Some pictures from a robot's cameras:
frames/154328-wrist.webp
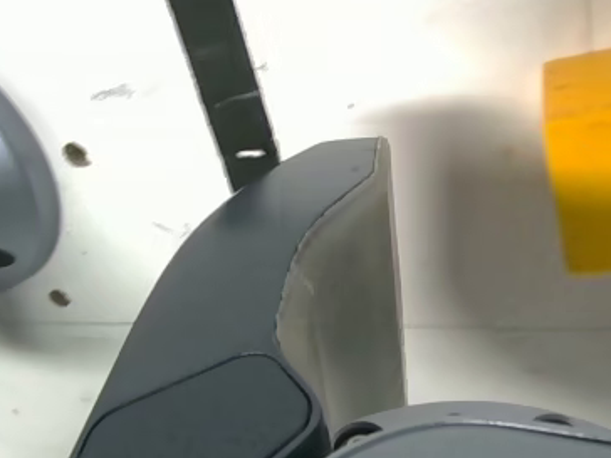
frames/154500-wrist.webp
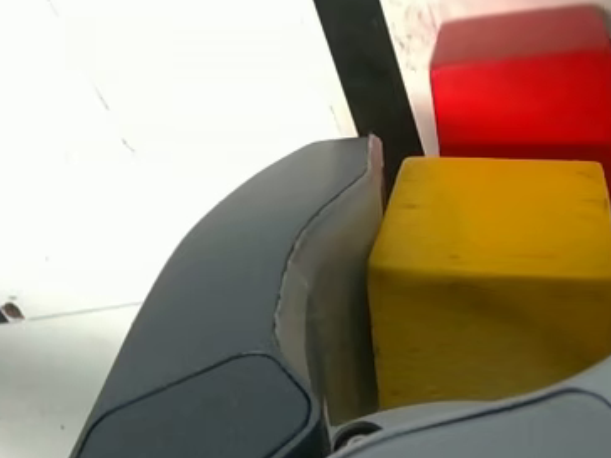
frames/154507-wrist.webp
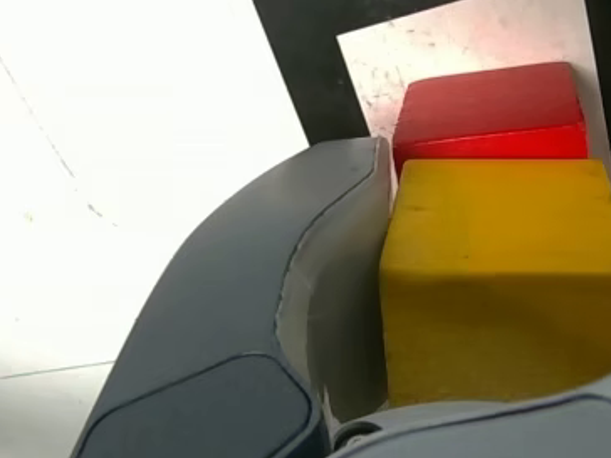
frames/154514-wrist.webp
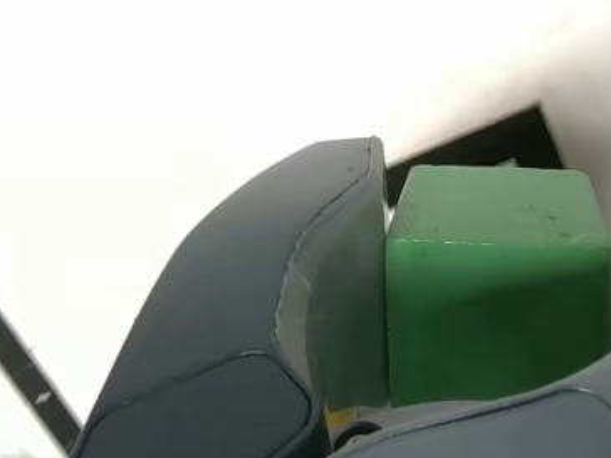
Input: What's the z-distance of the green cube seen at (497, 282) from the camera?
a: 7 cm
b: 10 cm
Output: b
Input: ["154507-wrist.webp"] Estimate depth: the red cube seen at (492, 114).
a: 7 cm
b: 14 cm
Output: b
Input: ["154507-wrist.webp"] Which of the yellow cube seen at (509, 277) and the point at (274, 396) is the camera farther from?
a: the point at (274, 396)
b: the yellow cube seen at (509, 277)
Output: b
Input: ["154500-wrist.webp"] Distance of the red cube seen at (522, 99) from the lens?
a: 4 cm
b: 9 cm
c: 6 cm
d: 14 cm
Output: d
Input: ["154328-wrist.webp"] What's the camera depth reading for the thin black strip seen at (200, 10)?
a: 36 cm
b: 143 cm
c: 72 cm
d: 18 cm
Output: d
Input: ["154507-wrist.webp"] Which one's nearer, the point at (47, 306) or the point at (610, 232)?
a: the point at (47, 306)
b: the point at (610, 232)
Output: b
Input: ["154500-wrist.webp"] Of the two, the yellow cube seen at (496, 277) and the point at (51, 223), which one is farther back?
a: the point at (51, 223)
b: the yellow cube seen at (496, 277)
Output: a
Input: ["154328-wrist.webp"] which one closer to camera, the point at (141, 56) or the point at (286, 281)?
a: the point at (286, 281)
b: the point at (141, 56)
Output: a
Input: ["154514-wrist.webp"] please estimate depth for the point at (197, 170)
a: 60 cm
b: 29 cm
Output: b
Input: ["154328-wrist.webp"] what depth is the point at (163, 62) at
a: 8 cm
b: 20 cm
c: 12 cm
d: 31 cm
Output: b
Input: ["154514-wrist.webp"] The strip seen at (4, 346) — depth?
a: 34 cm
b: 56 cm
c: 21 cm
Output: a
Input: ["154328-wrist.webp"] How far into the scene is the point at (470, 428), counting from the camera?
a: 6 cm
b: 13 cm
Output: a
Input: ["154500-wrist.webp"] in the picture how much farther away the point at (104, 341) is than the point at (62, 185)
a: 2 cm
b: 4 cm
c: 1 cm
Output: b
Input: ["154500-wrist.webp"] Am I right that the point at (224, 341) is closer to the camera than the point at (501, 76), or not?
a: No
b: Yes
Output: b
